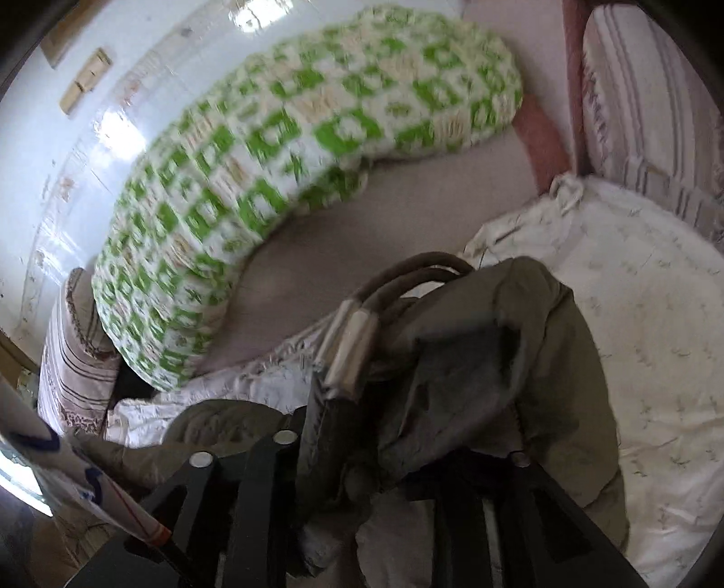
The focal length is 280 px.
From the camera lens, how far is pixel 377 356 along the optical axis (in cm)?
7.6

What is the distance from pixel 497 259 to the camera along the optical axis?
0.979ft

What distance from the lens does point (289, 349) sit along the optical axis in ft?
1.17

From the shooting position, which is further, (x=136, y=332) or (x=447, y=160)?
(x=136, y=332)

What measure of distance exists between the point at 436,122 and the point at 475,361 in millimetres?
213

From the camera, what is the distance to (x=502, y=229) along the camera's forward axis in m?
0.30

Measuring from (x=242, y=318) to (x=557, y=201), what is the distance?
1.414ft

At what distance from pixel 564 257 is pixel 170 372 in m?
0.53

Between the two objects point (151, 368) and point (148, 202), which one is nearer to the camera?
point (148, 202)

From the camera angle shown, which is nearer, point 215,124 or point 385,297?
point 385,297

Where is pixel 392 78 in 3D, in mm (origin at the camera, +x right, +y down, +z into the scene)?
(29, -197, 172)

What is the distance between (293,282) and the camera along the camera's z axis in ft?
1.05

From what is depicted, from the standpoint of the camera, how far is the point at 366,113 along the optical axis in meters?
0.17

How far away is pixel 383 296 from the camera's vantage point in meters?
0.09

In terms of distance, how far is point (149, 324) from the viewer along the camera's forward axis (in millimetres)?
294

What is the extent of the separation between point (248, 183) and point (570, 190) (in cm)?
37.5

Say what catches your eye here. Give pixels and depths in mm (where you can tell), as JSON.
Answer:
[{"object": "olive-brown jacket", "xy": [492, 376]}, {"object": "white quilted cover", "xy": [651, 326]}, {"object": "green checked blanket", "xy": [289, 149], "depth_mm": 183}]

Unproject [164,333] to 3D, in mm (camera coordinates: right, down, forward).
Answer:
(-247, 28, 296)
